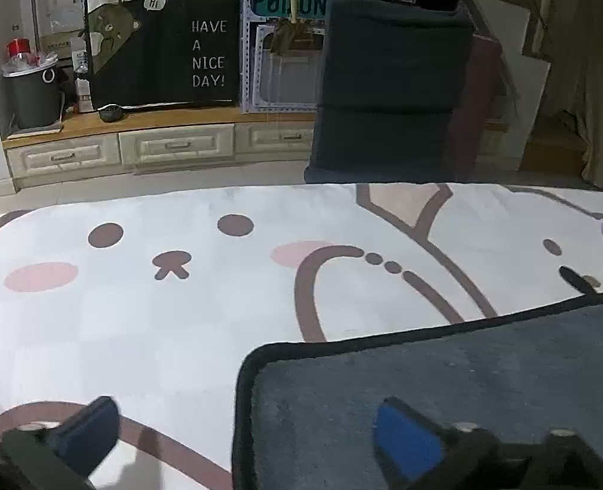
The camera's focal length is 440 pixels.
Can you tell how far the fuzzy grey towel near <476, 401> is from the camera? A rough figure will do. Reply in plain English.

From where the picture was taken, the fuzzy grey towel near <476, 401> is about 20 centimeters away.

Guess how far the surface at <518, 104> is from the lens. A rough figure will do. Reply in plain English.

The z-distance from the camera to the surface at <518, 104> is 212 centimeters.

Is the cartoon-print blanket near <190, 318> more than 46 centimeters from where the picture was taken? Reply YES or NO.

NO

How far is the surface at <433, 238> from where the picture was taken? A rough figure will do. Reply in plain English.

The z-distance from the camera to the surface at <433, 238> is 32 centimeters.

